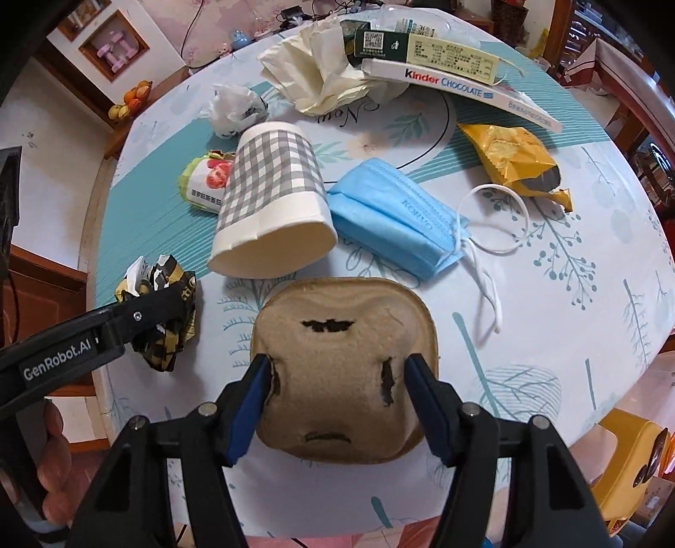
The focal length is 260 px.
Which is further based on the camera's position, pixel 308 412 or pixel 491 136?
pixel 491 136

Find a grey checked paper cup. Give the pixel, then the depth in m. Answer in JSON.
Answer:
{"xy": [270, 198], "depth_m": 0.118}

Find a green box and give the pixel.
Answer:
[422,52]

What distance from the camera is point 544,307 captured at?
0.126m

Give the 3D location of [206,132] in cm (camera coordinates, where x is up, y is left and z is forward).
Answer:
(17.9, 14.9, 22.3)

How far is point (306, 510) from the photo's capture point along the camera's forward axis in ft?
0.416

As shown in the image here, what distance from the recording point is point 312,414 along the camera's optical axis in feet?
0.336

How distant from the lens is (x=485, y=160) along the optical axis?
0.434ft

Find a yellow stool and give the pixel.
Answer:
(628, 455)

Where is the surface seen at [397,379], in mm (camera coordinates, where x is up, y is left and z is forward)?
(-39, -26, 106)

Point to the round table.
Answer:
(590, 295)

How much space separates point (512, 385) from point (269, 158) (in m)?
0.194

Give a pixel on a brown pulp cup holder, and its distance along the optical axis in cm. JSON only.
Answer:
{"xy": [344, 371], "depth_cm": 10.3}

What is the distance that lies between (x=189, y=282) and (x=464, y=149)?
0.222 metres

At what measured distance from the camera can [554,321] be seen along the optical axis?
12.2 centimetres

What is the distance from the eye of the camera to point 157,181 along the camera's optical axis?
0.224 metres

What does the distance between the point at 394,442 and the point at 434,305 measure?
0.079 m

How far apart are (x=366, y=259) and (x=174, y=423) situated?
13.1cm

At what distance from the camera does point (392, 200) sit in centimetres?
13.9

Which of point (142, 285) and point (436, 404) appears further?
point (142, 285)

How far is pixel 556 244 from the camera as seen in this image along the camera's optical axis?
0.431 feet

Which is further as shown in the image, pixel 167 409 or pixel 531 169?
pixel 167 409

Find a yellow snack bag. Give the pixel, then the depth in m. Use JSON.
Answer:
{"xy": [510, 160], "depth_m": 0.121}
